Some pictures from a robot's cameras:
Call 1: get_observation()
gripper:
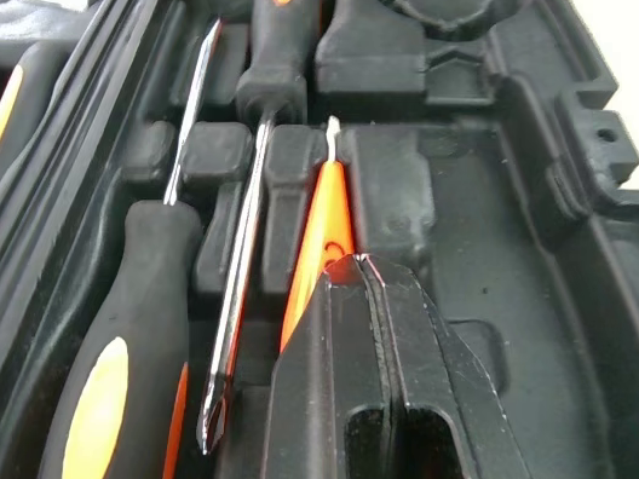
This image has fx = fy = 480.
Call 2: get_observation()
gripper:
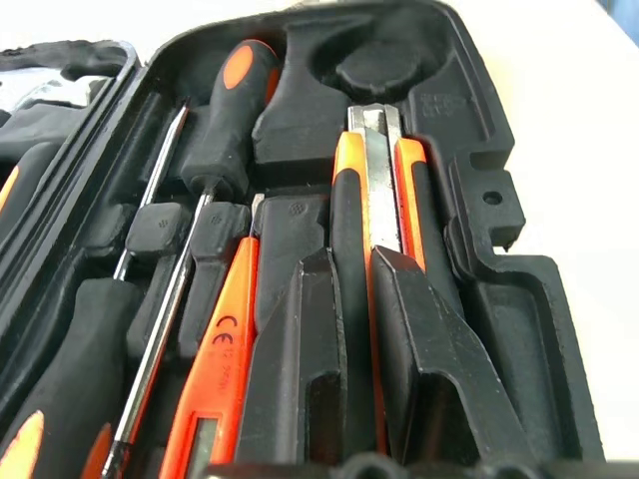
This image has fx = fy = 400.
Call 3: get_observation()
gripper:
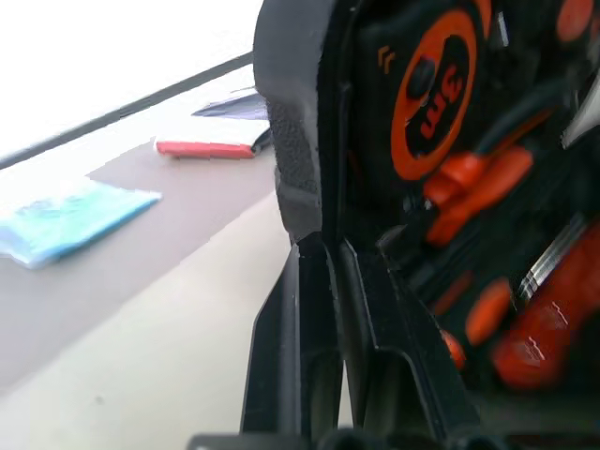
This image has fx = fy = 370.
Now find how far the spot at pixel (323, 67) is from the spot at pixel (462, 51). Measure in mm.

about 56 millimeters

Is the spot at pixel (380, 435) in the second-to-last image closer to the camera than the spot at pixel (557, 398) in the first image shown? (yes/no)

yes

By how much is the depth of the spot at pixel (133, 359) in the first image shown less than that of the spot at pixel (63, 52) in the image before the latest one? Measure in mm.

115 millimeters

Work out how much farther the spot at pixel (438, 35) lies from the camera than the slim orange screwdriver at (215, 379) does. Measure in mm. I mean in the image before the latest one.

about 71 millimeters

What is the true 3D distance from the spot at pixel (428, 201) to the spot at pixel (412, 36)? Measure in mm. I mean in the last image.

about 69 millimeters

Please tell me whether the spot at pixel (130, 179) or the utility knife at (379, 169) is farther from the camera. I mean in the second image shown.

the spot at pixel (130, 179)

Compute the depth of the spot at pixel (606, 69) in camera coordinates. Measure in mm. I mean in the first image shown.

about 135 millimeters

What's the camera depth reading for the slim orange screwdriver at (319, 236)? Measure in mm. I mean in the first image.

about 110 millimeters

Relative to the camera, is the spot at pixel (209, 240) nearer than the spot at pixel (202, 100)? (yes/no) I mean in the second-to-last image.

yes

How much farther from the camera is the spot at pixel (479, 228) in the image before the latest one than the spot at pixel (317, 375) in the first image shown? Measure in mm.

36 millimeters

